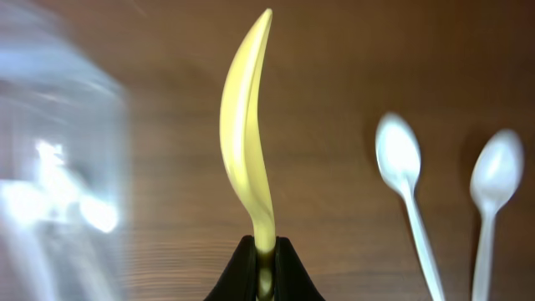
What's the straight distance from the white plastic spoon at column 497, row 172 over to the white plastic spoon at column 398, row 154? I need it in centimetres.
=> 8.7 centimeters
